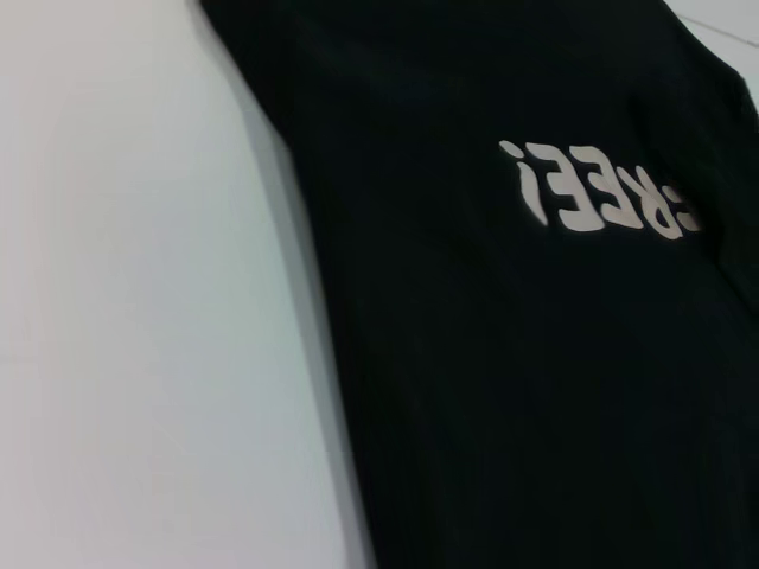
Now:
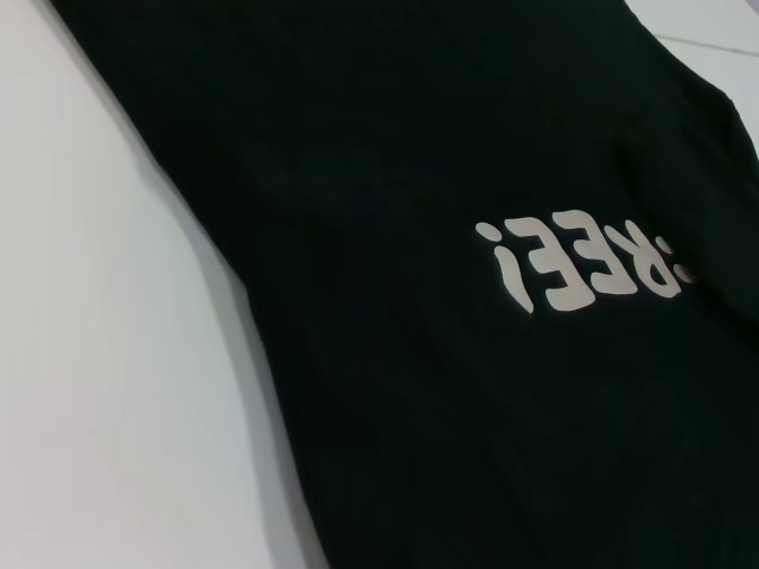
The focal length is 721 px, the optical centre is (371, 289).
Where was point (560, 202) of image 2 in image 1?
[577, 138]
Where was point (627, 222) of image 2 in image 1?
[638, 167]
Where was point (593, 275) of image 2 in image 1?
[603, 205]
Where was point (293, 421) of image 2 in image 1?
[328, 268]
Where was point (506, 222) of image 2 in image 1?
[528, 145]
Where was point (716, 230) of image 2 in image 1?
[720, 186]
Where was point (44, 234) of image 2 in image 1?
[112, 69]
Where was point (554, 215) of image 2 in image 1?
[571, 148]
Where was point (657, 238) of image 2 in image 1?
[664, 187]
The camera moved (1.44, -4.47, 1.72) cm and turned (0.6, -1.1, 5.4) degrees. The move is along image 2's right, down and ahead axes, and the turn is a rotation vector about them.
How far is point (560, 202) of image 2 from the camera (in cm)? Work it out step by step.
Match in image 1: (577, 138)
Lens distortion: small
Without the rotation = (577, 138) rotated by (-0.6, 1.1, -5.4) degrees = (577, 126)
Shift in y = 126 - 202 = -76 px
Pixels from centre = 126 - 289 = -163 px
Depth = (focal length * move down - pixels from centre * move ahead) / shift = (721 * (-4.47) - (-163) * 1.72) / (-76) = (-3222.87 - (-280.36)) / (-76) = -2942.51 / (-76) = 38.7 cm
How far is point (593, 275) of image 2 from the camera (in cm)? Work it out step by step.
Match in image 1: (603, 205)
Lens distortion: small
Without the rotation = (603, 205) rotated by (-0.6, 1.1, -5.4) degrees = (609, 190)
Shift in y = 190 - 275 = -85 px
Pixels from centre = 190 - 289 = -99 px
Depth = (focal length * move down - pixels from centre * move ahead) / shift = (721 * (-4.47) - (-99) * 1.72) / (-85) = (-3222.87 - (-170.28)) / (-85) = -3052.59 / (-85) = 35.9 cm
